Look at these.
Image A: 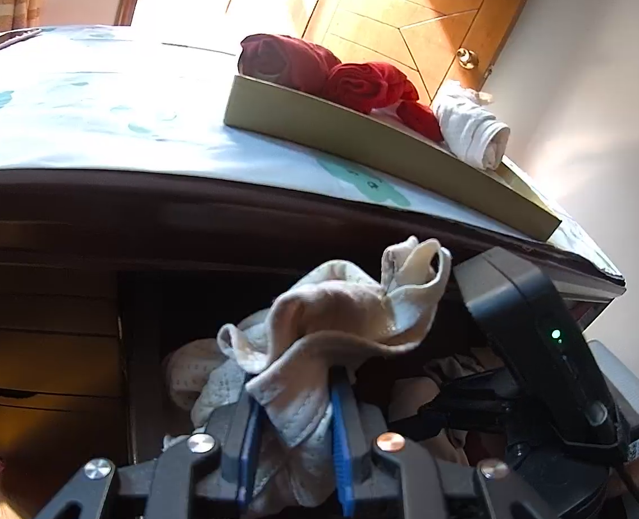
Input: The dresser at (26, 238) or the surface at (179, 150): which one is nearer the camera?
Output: the dresser at (26, 238)
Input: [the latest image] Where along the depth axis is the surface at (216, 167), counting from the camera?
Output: 13.3 centimetres
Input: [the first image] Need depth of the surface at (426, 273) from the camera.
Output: 10.6 centimetres
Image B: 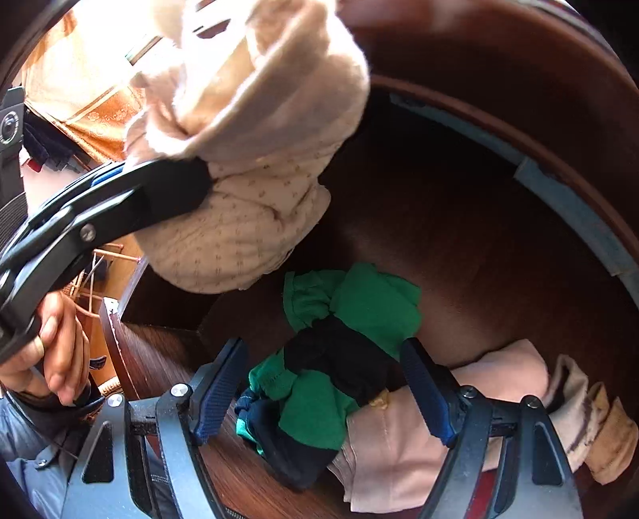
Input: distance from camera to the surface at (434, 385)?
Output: 7.3 centimetres
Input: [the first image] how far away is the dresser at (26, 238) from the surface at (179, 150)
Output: 7.4 centimetres
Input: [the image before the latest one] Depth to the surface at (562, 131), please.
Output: 84.1 centimetres
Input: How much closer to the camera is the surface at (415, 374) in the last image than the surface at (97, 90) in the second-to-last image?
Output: 7.2 centimetres
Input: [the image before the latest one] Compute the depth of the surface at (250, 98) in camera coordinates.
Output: 16.8 centimetres
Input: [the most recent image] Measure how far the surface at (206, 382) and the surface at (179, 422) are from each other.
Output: 2.3 centimetres
